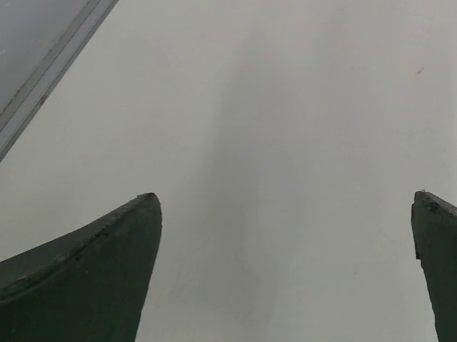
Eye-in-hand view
Operator: Advance the TCP 8.8 centimetres along its approach direction: would it remain short of the metal frame rail located at (33,96)? Reply YES or NO.
Robot: YES.
Operator: do i go right to grab the metal frame rail located at (33,96)? Reply YES or NO.
Robot: NO.
